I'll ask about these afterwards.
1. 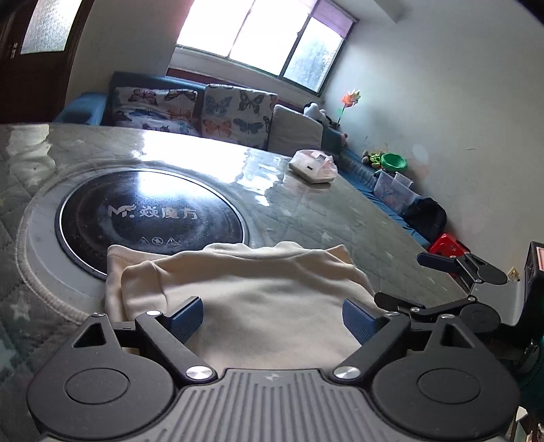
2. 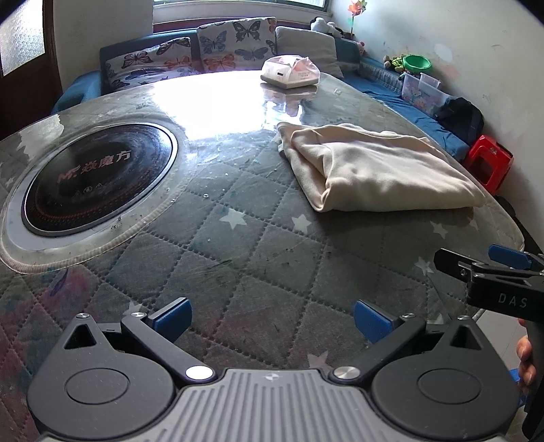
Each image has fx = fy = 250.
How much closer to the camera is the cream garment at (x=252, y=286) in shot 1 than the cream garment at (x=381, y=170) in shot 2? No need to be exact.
4cm
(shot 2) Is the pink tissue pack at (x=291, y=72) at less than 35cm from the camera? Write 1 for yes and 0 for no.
0
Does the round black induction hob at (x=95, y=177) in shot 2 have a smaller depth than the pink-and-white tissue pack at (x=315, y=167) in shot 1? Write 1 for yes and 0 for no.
1
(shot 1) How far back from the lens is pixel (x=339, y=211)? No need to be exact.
51cm
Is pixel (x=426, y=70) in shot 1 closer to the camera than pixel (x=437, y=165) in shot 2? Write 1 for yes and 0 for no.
0
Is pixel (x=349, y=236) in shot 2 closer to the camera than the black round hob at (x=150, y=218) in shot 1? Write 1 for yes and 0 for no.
1
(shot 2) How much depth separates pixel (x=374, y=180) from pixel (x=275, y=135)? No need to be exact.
9cm
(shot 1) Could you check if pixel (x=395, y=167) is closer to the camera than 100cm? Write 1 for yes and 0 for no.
0
